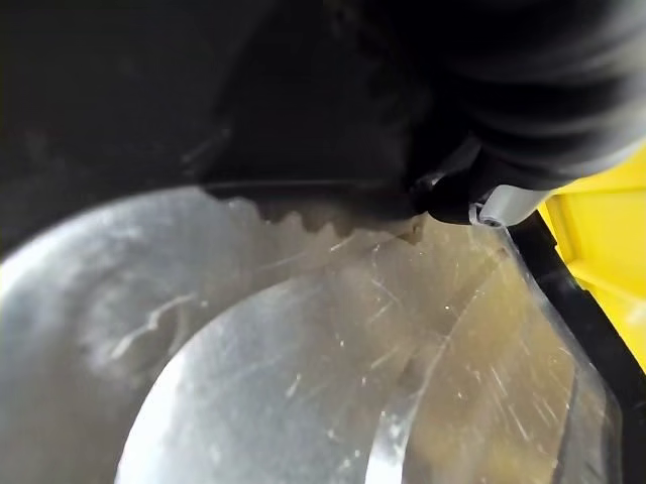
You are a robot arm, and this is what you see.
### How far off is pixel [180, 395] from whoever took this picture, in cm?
roughly 7.3 centimetres

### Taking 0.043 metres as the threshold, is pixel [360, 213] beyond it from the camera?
yes

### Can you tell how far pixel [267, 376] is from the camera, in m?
roughly 0.084 metres

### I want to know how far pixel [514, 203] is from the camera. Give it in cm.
roughly 9.2 centimetres

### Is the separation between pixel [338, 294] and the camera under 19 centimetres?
yes

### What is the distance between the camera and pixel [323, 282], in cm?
roughly 10.0 centimetres

